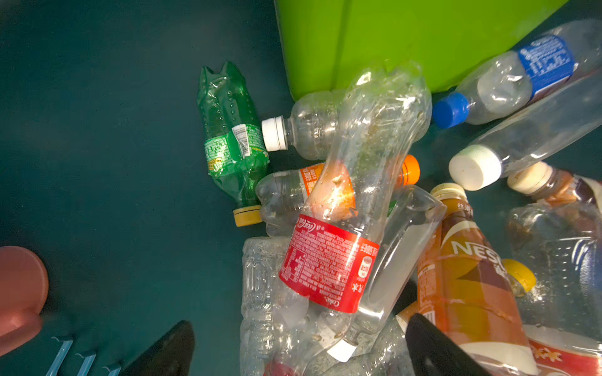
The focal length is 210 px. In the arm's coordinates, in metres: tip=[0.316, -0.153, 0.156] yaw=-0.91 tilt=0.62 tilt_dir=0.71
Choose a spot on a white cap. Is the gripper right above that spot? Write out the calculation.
White cap: pixel (475, 166)
Going straight down, the gripper lands at: (296, 302)
Gap right in the image ~ 0.168 m
Gap up in the image ~ 0.100 m
Image right, in the arm's axes = (cos(yaw), sin(yaw)) = (cos(-0.91), sin(-0.91)) = (0.614, -0.790)
Image up, in the arm's axes = (-sin(yaw), cos(yaw)) = (0.790, 0.614)
Move = gap right * image right + gap up * image up = 0.168 * (0.614, -0.790) + 0.100 * (0.790, 0.614) = (0.182, -0.071) m
Goal = tip + move = (0.316, -0.153) + (0.182, -0.071) = (0.498, -0.224) m
Distance to move = sqrt(0.182**2 + (-0.071)**2) = 0.195 m
Lined up (within 0.02 m)? 0.195 >= 0.02, so no
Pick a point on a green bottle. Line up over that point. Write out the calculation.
Green bottle: pixel (235, 148)
Going straight down, the gripper lands at: (296, 302)
Gap right in the image ~ -0.064 m
Gap up in the image ~ 0.126 m
Image right, in the arm's axes = (cos(yaw), sin(yaw)) = (cos(-0.91), sin(-0.91)) = (0.614, -0.790)
Image up, in the arm's axes = (-sin(yaw), cos(yaw)) = (0.790, 0.614)
Move = gap right * image right + gap up * image up = -0.064 * (0.614, -0.790) + 0.126 * (0.790, 0.614) = (0.060, 0.128) m
Goal = tip + move = (0.316, -0.153) + (0.060, 0.128) = (0.376, -0.025) m
Distance to move = sqrt(0.060**2 + 0.128**2) = 0.141 m
Lined up already (within 0.02 m)? 0.141 >= 0.02, so no
